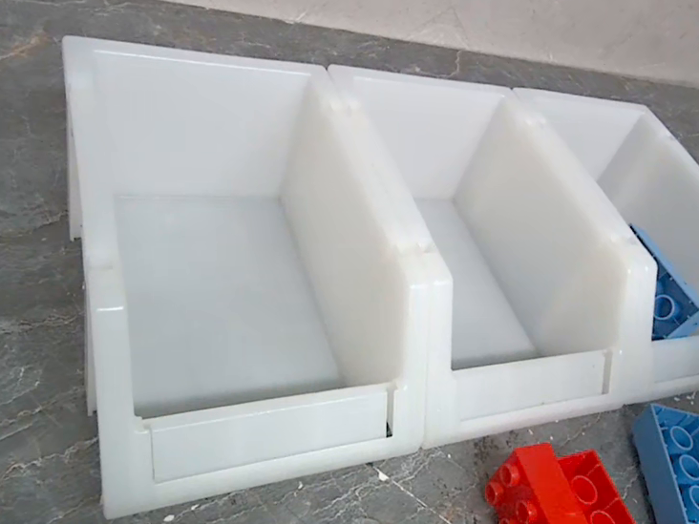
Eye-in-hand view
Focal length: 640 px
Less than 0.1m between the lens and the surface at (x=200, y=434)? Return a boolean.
false
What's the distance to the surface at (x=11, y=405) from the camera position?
0.255m or so.
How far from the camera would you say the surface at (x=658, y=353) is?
It's roughly 0.319m from the lens.
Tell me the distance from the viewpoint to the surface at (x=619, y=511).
0.274m from the camera.
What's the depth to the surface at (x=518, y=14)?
Close to 0.630m.
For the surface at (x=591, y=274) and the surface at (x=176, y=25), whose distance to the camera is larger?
Farther: the surface at (x=176, y=25)
